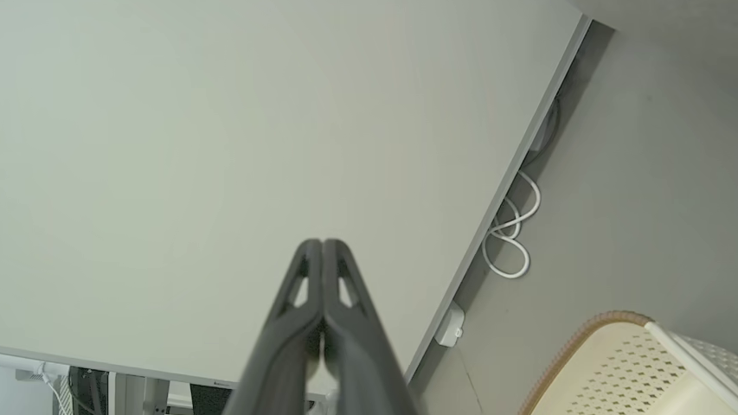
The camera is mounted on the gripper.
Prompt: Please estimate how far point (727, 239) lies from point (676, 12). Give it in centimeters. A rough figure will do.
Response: 35 cm

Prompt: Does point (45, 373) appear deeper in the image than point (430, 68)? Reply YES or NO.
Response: YES

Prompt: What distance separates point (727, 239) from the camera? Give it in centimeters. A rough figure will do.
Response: 49 cm

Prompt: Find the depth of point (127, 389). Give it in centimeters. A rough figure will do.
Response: 98 cm

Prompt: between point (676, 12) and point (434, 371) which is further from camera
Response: Point (434, 371)

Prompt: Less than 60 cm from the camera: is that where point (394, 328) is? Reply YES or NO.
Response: NO

